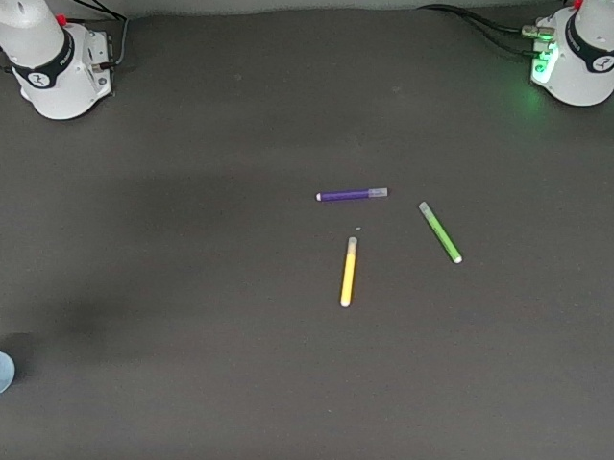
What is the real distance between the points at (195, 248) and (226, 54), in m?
0.433
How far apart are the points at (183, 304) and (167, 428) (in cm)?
21.9
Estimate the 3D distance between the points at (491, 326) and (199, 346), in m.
0.505
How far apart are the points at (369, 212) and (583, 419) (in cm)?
50.8
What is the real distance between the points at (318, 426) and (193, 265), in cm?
37.0
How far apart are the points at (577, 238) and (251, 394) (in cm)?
64.2
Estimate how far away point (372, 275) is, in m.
1.120
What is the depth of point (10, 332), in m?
1.113
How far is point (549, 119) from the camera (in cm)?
121.4
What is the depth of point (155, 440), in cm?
103.4
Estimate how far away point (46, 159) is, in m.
1.238
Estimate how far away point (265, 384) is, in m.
1.061
